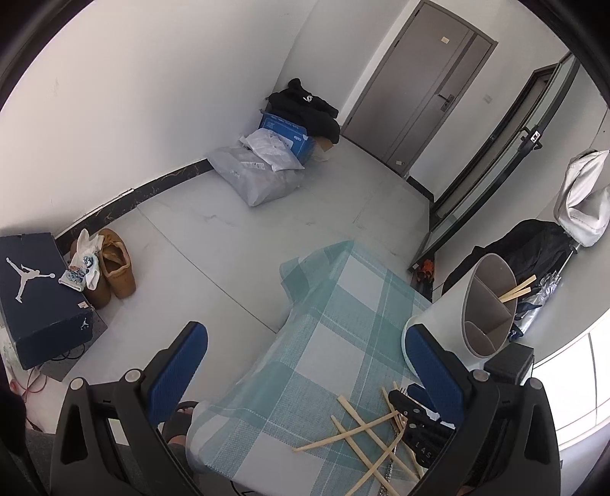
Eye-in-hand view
measured depth of the point at (257, 66) (cm) = 74
measured depth of the point at (481, 359) (cm) = 21
measured depth of the point at (446, 265) (cm) = 110
measured depth of the point at (246, 256) (cm) = 82
measured depth of the point at (292, 92) (cm) = 99
measured depth of the point at (340, 322) (cm) = 29
the point at (431, 78) camera range (cm) = 149
